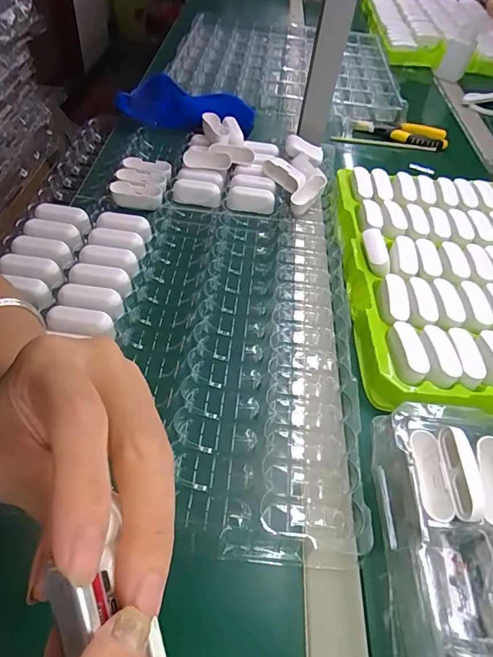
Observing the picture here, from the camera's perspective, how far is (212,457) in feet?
1.197

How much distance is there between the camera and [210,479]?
1.160ft

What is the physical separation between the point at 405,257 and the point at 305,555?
13.51 inches

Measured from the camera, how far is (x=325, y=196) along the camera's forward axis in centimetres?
61.2

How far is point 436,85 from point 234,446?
1.023m

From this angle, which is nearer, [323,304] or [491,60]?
[323,304]

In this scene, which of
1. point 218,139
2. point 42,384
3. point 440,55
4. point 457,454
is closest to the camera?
point 42,384

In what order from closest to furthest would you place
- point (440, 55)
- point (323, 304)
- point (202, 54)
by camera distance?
point (323, 304)
point (202, 54)
point (440, 55)

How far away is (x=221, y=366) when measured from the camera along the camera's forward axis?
0.423 m

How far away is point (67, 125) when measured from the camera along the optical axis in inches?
57.80

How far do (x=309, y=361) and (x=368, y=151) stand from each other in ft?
1.805

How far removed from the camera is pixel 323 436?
1.268 feet

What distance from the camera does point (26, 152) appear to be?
1043mm

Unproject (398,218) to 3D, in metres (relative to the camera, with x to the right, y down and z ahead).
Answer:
(0.203, -0.147, 0.568)

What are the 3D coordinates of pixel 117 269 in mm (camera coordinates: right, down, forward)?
(-138, -64, 459)

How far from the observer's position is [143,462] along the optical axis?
0.146 metres

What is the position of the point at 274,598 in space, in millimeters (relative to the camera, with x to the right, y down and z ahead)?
(20, 190, 313)

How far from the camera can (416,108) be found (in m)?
1.008

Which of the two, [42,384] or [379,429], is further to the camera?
[379,429]

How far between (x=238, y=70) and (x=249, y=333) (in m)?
0.676

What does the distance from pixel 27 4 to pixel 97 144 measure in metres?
0.557

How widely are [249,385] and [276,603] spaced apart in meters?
0.174

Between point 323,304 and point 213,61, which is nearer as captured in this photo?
point 323,304
